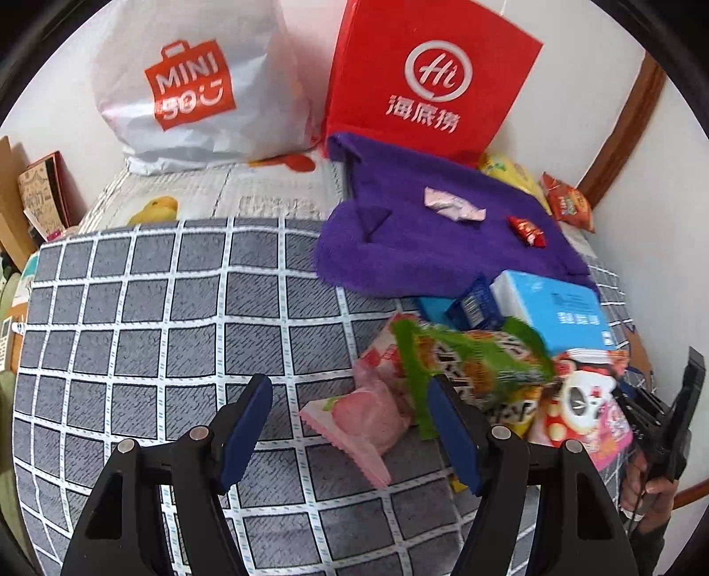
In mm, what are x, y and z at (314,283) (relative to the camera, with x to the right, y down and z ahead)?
(-25, -17, 196)

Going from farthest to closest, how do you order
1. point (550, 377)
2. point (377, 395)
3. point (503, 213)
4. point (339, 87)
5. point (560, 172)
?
point (560, 172), point (503, 213), point (339, 87), point (377, 395), point (550, 377)

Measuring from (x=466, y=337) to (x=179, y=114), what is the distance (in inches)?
12.47

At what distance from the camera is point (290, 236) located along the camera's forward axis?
206mm

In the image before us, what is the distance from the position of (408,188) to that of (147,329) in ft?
0.98

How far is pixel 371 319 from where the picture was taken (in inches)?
7.45

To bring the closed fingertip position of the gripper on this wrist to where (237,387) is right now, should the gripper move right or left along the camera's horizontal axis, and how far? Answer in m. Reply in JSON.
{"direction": "left", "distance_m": 0.065}

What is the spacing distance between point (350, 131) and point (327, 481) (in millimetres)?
348

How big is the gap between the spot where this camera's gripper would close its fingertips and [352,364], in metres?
0.04

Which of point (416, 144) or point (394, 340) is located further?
point (416, 144)

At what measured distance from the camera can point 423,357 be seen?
136 mm

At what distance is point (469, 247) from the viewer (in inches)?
10.28

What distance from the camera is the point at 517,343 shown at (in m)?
0.11

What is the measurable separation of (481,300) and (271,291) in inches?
5.70

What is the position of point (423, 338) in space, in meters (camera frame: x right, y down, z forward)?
(0.038, 0.016, 0.136)

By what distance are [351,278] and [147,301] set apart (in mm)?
149

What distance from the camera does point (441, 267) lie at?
18.6 centimetres

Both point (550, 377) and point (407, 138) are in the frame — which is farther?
point (407, 138)

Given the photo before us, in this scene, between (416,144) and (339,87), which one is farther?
(416,144)

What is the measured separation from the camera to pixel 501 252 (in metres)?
0.27

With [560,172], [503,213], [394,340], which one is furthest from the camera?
[560,172]

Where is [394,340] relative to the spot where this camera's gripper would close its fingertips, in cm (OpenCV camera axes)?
(2.6, -1.5, 2.8)

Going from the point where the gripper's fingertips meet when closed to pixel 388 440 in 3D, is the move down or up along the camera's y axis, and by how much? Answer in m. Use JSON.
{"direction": "down", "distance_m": 0.036}

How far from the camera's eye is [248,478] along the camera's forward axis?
0.12 meters

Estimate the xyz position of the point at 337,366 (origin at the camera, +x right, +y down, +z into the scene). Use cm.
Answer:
(-0.7, 3.7, 16.8)

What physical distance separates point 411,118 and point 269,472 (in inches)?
14.75

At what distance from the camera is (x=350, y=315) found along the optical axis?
0.19 meters
